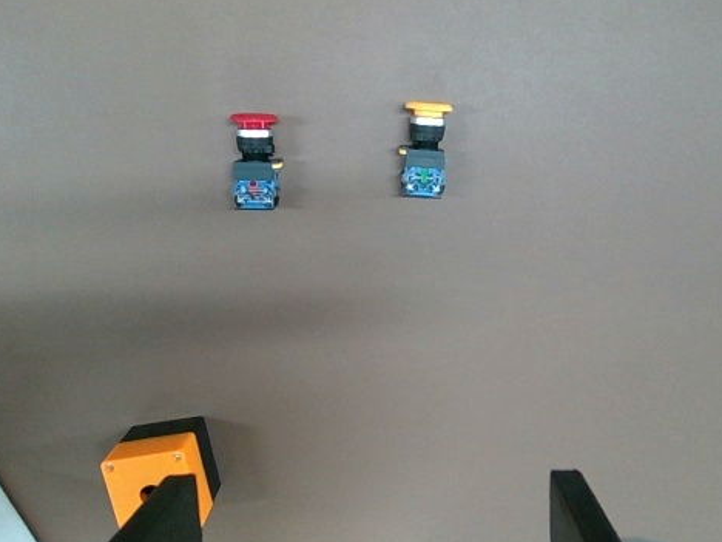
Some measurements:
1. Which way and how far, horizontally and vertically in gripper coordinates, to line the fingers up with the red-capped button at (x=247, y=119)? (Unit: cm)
left 11.9 cm / up 13.8 cm
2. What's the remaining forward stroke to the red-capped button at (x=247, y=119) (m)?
around 0.331 m
